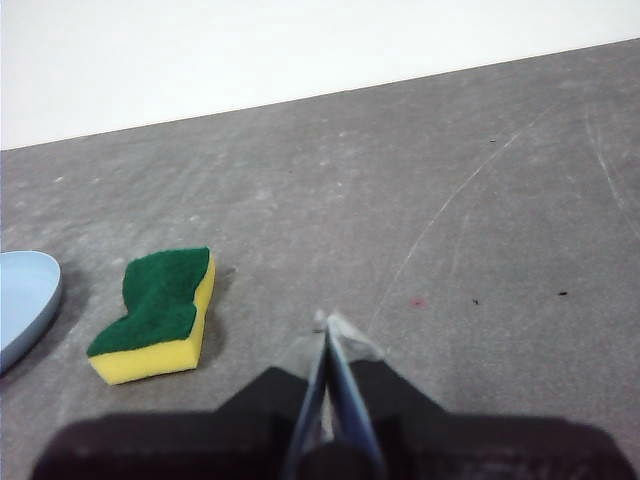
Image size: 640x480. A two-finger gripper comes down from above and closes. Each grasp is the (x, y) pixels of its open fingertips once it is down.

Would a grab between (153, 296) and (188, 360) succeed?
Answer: No

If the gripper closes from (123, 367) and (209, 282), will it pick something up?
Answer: No

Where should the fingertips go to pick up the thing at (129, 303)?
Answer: [[115, 319], [231, 285]]

